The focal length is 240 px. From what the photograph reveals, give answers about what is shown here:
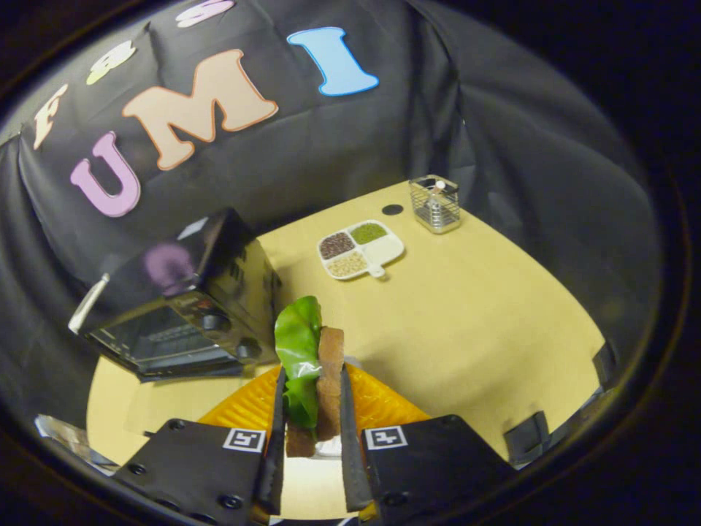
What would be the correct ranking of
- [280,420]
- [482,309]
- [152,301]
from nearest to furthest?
[280,420]
[152,301]
[482,309]

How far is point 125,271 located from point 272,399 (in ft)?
1.358

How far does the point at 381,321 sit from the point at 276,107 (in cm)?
59.0

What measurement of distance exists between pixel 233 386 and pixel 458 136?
3.065ft

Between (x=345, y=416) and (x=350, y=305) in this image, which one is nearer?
(x=345, y=416)

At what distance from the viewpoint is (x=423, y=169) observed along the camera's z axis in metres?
0.652

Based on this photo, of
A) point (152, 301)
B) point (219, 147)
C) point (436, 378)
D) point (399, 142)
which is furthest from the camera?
point (399, 142)

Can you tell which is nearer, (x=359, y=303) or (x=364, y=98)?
(x=359, y=303)

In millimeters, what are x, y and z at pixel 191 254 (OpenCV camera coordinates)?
(-188, -14, 241)

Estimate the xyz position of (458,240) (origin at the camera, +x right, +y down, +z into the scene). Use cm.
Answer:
(19.7, -4.7, 40.5)

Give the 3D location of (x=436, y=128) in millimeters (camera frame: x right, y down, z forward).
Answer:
(279, -468, 588)

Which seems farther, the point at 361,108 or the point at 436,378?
the point at 361,108

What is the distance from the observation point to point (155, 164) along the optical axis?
1.439 feet

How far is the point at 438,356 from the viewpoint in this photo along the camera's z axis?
27.5cm

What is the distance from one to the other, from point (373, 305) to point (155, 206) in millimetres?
691

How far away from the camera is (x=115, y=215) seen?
478 mm

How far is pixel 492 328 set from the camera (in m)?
0.284

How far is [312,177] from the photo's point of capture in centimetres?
61.2

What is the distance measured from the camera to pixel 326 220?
1.927 ft

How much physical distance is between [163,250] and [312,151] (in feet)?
1.497

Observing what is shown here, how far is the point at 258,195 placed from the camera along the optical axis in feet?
1.998

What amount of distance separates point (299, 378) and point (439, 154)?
767 mm

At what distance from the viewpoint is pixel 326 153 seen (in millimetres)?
572
